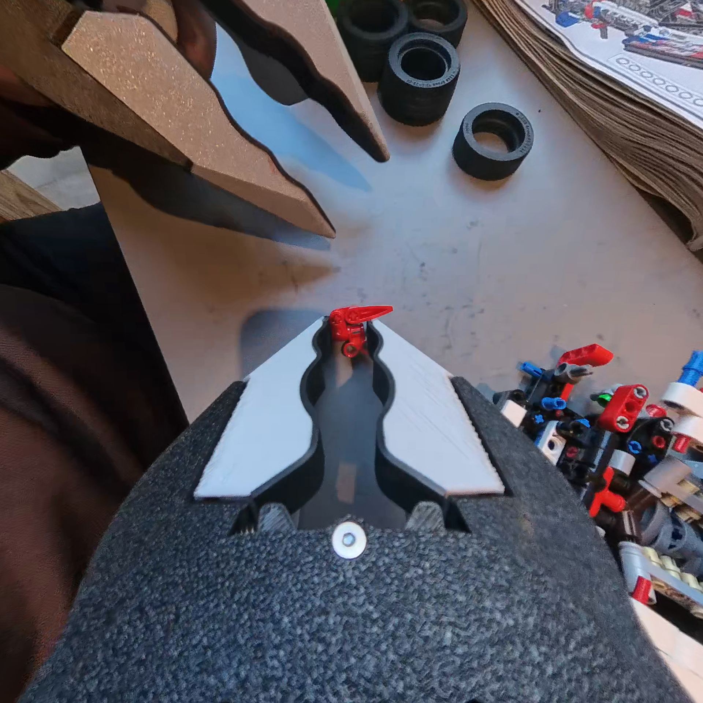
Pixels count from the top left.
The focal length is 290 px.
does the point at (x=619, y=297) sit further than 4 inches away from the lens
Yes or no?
Yes
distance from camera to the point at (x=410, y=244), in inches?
6.6 inches
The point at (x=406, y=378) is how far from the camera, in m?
0.097 meters
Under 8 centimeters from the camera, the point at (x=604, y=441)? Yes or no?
No
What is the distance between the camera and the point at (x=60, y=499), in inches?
5.7 inches
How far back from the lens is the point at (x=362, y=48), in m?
0.175 meters
